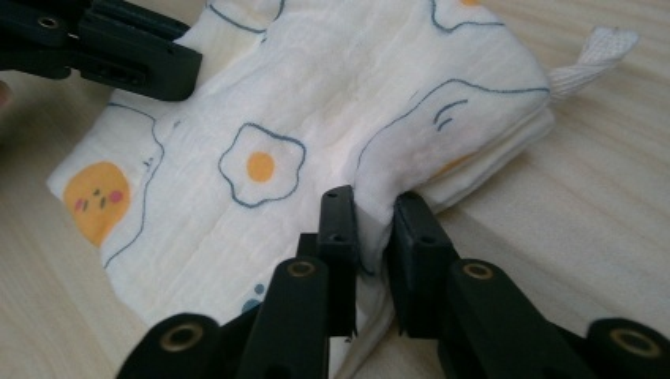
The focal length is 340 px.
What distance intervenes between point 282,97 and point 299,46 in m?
0.021

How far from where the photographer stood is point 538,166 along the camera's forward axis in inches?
4.25

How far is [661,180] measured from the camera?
3.83 inches

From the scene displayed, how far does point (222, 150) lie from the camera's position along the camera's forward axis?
0.122m

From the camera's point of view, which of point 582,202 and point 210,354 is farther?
point 582,202

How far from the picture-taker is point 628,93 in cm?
10.6

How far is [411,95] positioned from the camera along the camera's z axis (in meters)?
0.099

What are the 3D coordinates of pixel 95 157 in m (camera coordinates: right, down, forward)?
(-0.104, -0.015, 0.149)

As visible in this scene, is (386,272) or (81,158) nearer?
(386,272)

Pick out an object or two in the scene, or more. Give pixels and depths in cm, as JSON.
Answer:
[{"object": "small white loop tag", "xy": [596, 51], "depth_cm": 9.0}, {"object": "cloth", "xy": [316, 119], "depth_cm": 11.5}]

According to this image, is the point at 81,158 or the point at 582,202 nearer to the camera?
the point at 582,202

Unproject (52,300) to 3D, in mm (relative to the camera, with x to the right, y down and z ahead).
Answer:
(-122, 48, 148)

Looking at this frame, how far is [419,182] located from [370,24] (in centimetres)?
5.9

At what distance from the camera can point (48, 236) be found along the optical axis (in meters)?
0.160

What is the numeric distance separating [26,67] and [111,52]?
2.6 cm

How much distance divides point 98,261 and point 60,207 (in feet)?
0.133

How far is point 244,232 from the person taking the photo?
108 millimetres

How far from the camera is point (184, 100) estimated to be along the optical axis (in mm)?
138
